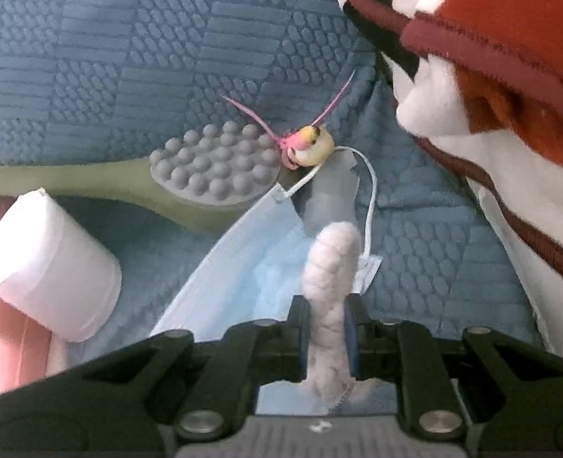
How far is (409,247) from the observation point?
246 mm

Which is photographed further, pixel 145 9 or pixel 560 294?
pixel 145 9

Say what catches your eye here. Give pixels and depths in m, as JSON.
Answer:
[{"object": "white fuzzy strip", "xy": [329, 285], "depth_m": 0.142}]

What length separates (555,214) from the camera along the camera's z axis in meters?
0.121

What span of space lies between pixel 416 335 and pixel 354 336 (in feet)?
0.057

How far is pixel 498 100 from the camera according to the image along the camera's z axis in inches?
4.21

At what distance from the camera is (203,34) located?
11.15 inches

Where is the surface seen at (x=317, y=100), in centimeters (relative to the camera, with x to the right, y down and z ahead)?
(2.9, -10.9, 33.1)

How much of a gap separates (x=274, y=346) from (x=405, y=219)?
7.28 inches

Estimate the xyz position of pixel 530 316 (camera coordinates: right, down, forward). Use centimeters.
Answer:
(13.3, 4.9, 18.6)

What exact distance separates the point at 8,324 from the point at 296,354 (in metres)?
0.343

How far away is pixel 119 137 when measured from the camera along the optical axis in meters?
0.337

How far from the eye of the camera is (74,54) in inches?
10.88

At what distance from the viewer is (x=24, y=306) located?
28.2 centimetres

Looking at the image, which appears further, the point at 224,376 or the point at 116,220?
the point at 116,220

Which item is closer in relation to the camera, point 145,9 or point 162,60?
point 145,9

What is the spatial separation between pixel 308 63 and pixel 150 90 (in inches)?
5.19

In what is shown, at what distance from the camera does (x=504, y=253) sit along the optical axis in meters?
0.212
